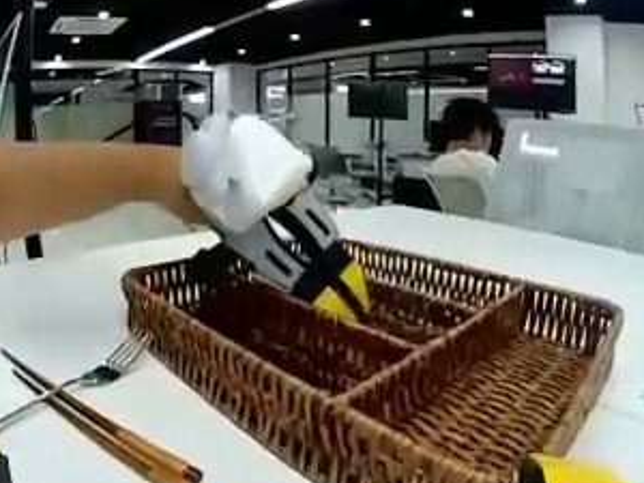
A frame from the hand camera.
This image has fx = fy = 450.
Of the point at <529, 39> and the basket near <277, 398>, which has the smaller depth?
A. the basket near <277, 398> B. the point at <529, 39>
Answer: A.
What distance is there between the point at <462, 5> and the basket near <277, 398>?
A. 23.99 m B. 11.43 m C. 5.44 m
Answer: C.
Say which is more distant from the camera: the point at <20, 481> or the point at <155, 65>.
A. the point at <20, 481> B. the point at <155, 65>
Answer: B.
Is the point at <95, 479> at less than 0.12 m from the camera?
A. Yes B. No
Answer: B.
